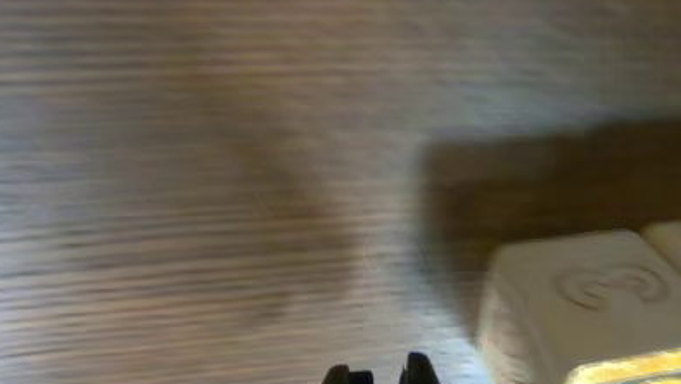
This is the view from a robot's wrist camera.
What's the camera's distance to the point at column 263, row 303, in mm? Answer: 103mm
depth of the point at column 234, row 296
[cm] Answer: 10.1cm
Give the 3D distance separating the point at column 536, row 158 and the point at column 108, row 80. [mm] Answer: 69mm
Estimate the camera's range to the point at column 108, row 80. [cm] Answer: 7.9cm
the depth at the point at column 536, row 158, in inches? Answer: 3.8in
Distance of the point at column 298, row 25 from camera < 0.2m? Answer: Yes
